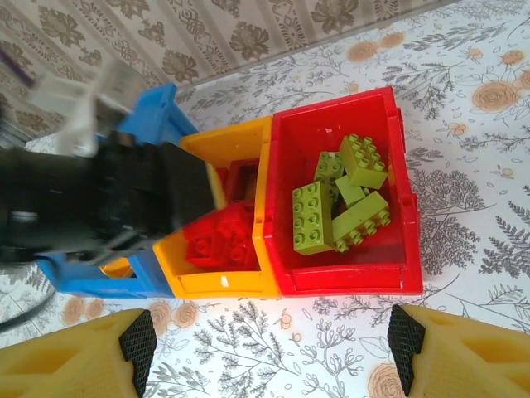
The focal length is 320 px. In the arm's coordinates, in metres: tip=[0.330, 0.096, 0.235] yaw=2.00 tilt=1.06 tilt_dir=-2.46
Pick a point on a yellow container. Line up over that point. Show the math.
Yellow container: pixel (243, 141)
Where the gripper would land: (378, 373)
Error right in the image ≈ -0.095 m
Error up in the image ≈ 0.234 m
Image right, in the arm's axes = (cos(yaw), sin(yaw)) = (cos(2.00), sin(2.00)) = (-0.416, 0.909)
Image up, in the arm's axes = (-sin(yaw), cos(yaw)) = (-0.909, -0.416)
Move = error right * image right + error up * image up = -0.095 * (-0.416, 0.909) + 0.234 * (-0.909, -0.416) = (-0.173, -0.184) m
Goal = tip + move = (0.330, 0.096) + (-0.173, -0.184) = (0.157, -0.088) m
Distance to move = sqrt((-0.173)^2 + (-0.184)^2) = 0.253 m
Lined up already (within 0.02 m)? 0.253 >= 0.02, so no
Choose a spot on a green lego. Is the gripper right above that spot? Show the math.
Green lego: pixel (311, 201)
Where the gripper would land: (378, 373)
Error right in the image ≈ -0.027 m
Error up in the image ≈ 0.142 m
Image right, in the arm's axes = (cos(yaw), sin(yaw)) = (cos(2.00), sin(2.00)) = (-0.416, 0.909)
Image up, in the arm's axes = (-sin(yaw), cos(yaw)) = (-0.909, -0.416)
Move = error right * image right + error up * image up = -0.027 * (-0.416, 0.909) + 0.142 * (-0.909, -0.416) = (-0.118, -0.084) m
Goal = tip + move = (0.330, 0.096) + (-0.118, -0.084) = (0.212, 0.012) m
Distance to move = sqrt((-0.118)^2 + (-0.084)^2) = 0.145 m
Lined up (within 0.02 m)? 0.145 >= 0.02, so no
